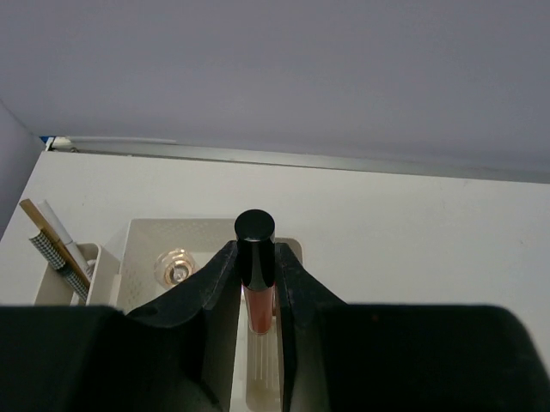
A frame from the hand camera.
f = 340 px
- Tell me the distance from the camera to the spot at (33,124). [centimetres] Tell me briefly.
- About 49.5 cm.
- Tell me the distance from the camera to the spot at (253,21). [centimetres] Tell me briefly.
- About 31.3 cm.
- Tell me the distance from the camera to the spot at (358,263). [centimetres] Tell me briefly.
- About 40.6 cm.
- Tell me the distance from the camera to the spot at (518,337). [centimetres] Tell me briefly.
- About 3.2 cm.
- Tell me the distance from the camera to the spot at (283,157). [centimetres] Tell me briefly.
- About 49.2 cm.
